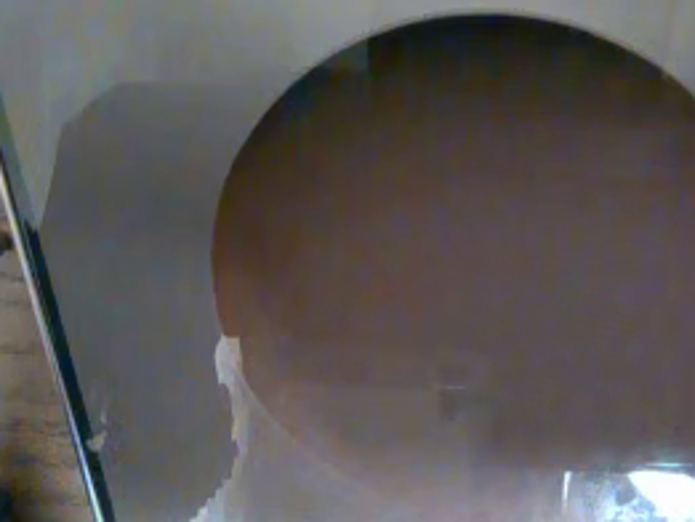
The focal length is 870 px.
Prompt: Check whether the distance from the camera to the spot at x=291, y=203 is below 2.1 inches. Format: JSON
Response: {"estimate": false}

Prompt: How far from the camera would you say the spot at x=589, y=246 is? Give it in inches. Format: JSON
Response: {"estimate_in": 2.9}

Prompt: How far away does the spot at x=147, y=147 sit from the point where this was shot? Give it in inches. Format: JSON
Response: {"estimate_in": 3.0}

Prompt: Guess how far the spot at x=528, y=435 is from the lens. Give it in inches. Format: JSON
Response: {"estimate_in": 3.2}

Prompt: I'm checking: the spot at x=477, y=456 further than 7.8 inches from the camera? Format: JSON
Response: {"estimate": false}

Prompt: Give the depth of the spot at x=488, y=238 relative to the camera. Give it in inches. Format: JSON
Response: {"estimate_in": 3.0}

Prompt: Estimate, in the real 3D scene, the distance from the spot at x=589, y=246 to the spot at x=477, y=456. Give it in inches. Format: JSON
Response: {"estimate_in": 1.0}

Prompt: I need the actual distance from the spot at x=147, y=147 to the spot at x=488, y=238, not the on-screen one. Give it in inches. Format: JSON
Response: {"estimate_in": 1.2}

